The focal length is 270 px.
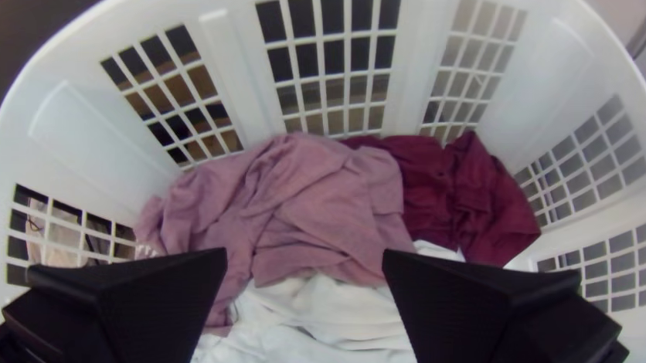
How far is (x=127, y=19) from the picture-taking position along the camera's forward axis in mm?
96

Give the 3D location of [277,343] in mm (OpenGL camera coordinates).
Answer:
(-37, -138, -195)

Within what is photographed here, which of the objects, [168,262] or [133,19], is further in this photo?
[133,19]

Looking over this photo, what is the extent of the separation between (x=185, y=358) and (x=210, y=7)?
0.16 metres

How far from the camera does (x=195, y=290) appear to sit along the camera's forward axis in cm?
7.4

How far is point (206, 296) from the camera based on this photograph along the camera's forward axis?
8.1 centimetres

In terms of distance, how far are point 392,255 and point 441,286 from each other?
35 mm

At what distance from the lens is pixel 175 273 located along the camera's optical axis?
0.07 m

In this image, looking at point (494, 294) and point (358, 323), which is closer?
point (494, 294)

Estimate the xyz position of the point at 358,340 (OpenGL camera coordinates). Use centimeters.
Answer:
(3.2, -13.1, -19.1)

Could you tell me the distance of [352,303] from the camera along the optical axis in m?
0.20

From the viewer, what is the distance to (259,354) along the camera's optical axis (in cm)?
19.2

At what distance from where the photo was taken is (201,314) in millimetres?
75

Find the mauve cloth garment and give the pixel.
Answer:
(314, 198)

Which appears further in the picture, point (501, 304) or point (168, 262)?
point (168, 262)

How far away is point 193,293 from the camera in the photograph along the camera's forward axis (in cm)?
7.3

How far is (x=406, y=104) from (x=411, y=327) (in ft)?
0.59

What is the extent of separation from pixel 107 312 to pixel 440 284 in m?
0.09
